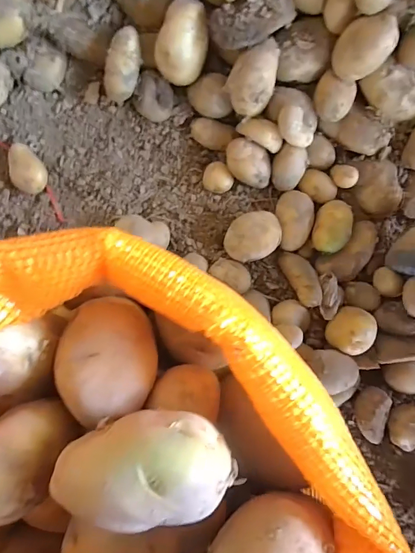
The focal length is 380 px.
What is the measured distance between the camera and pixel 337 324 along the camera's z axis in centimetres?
46.7

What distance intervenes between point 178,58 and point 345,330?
0.383m

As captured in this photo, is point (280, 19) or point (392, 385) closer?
point (280, 19)

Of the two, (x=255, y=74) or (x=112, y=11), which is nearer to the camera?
(x=255, y=74)

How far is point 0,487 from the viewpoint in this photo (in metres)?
0.188

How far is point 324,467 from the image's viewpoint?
17.7 cm

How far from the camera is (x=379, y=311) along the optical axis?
49.4cm

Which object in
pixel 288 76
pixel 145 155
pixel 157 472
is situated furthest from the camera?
pixel 145 155

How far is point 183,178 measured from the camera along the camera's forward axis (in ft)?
1.743

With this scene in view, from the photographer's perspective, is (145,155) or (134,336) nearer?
(134,336)

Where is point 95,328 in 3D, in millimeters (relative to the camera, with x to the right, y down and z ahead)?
(-65, 30, 220)

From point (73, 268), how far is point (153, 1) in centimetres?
44.3

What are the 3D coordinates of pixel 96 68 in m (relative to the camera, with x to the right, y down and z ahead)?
(-0.154, -0.289, 0.529)

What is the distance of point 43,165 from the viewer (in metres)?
0.503

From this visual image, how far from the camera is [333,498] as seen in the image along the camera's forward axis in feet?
0.574

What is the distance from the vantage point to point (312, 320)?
50.3 centimetres

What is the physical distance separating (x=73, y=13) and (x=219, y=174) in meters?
0.269

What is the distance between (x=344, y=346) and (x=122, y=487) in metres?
0.345

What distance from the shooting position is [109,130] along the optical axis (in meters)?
0.528

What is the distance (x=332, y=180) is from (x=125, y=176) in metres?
0.281

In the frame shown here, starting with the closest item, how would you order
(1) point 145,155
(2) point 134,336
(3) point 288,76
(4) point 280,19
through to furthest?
1. (2) point 134,336
2. (4) point 280,19
3. (3) point 288,76
4. (1) point 145,155

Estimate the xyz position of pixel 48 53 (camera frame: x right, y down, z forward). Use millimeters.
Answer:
(-207, -291, 494)

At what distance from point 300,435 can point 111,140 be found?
471 mm
